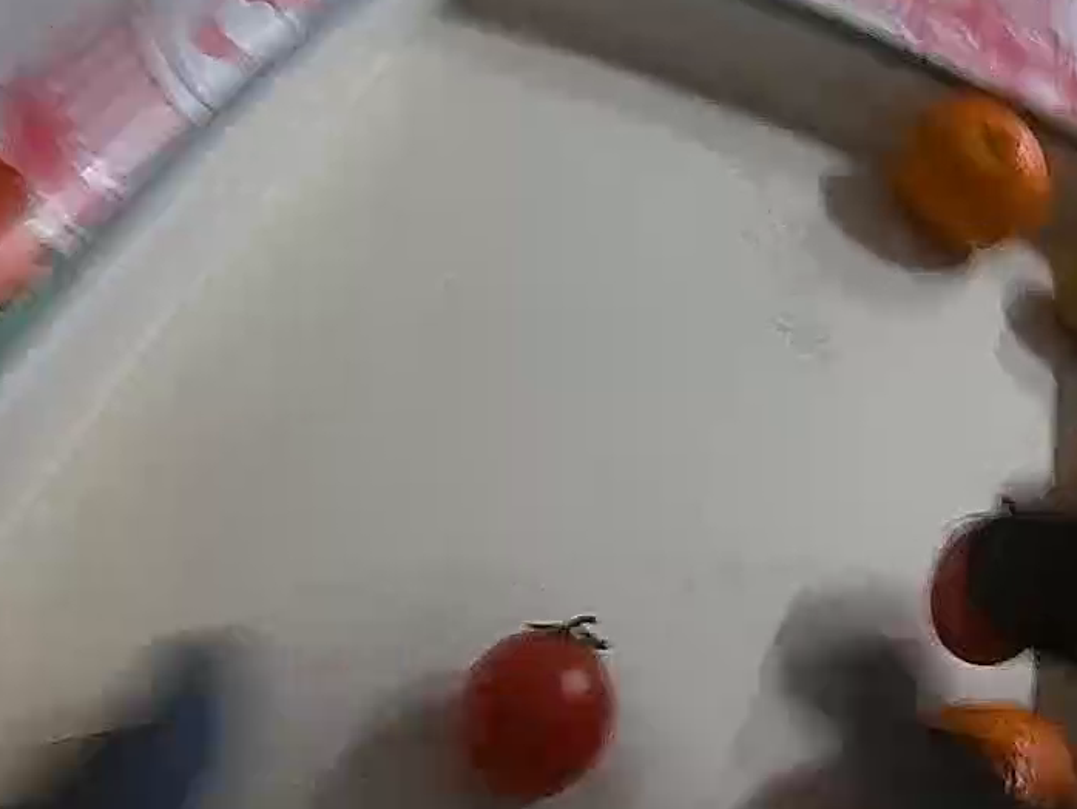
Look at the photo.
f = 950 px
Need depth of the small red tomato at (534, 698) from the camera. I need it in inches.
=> Maybe 4.7 in.
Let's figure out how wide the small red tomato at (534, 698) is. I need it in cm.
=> Just about 2.1 cm.
